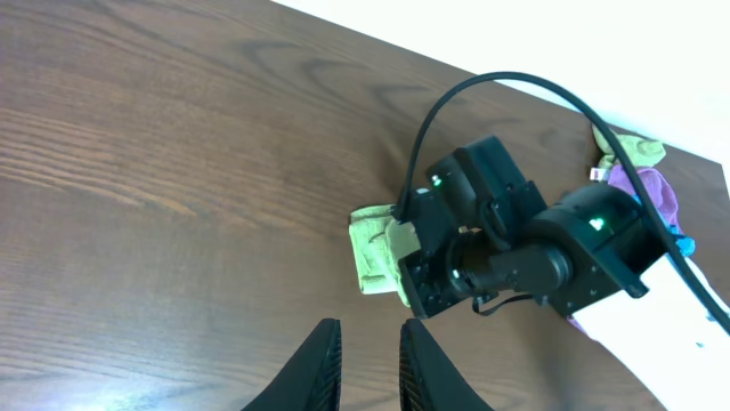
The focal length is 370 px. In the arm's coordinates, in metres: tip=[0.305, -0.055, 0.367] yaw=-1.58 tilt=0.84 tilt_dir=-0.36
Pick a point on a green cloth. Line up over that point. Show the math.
Green cloth: at (383, 239)
Spot straight below the gripper: (248, 328)
Gap right in the image ≈ 0.158 m
Gap up in the image ≈ 0.115 m
Image right, in the arm's axes = (cos(yaw), sin(yaw)) = (cos(-1.58), sin(-1.58)) = (-0.009, -1.000)
Image up, in the arm's axes = (-sin(yaw), cos(yaw)) = (1.000, -0.009)
Move = gap right × image right + gap up × image up = 0.158 × (-0.009, -1.000) + 0.115 × (1.000, -0.009) = (0.114, -0.159) m
Target = tip + move = (0.305, -0.055) + (0.114, -0.159) = (0.419, -0.214) m
Length of the move = √(0.114² + (-0.159)²) = 0.196 m
Lined up before the move (within 0.02 m)? 0.196 ≥ 0.02, so no
